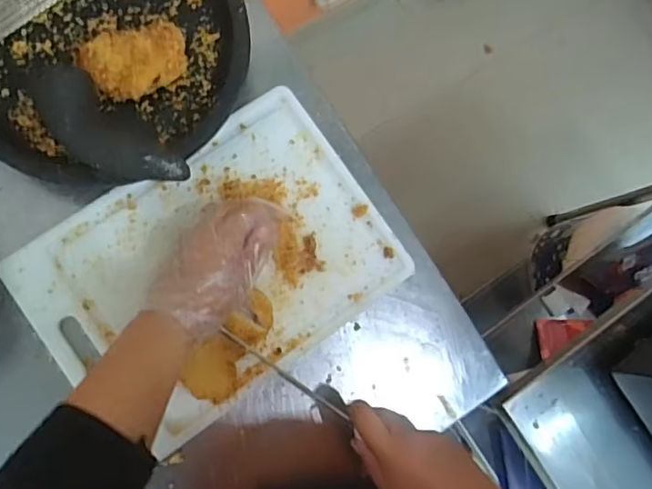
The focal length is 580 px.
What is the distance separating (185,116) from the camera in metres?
0.56

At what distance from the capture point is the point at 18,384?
533mm

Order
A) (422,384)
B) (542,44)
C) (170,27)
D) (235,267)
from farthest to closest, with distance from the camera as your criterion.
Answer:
(542,44) → (422,384) → (170,27) → (235,267)

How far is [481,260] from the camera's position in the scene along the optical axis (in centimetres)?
188.6

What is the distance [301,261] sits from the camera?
1.897ft

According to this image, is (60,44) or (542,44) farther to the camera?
(542,44)

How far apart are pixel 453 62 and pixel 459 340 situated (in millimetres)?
1262

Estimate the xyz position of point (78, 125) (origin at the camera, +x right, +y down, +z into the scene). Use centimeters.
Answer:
(-21.3, -10.2, 48.9)

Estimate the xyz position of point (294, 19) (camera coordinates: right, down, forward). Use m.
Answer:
(-0.073, -0.512, 1.312)

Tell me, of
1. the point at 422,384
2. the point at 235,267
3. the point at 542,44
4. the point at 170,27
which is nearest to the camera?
the point at 235,267

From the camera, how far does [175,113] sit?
1.831 feet

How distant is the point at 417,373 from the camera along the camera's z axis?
1.973 ft

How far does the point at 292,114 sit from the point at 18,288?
321 mm

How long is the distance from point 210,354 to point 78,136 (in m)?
0.23

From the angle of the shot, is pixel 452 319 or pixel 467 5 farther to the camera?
pixel 467 5

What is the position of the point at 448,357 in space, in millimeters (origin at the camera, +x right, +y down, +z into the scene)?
(129, 119, 614)

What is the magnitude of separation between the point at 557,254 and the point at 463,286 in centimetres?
68.6

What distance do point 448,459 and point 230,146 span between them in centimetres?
35.8

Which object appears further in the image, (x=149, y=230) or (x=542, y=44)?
(x=542, y=44)

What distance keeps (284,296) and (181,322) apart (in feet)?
0.41

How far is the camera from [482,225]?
73.29 inches

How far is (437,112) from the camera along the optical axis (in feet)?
5.88

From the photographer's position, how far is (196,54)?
22.43 inches
